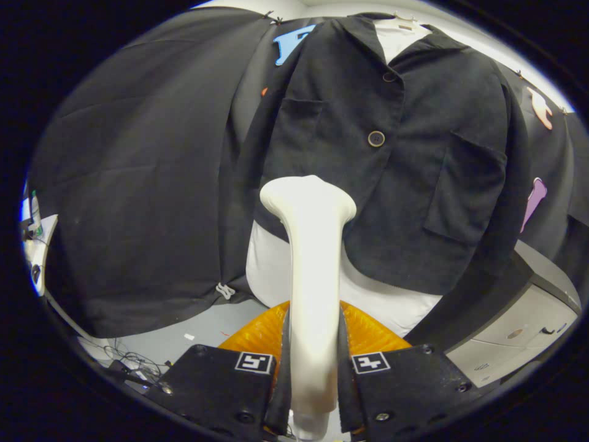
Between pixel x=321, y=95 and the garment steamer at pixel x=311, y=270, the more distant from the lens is pixel x=321, y=95.
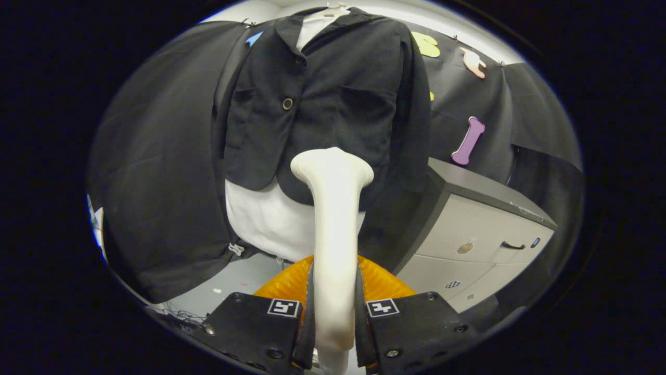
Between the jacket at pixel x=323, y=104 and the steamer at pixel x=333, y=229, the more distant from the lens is the jacket.
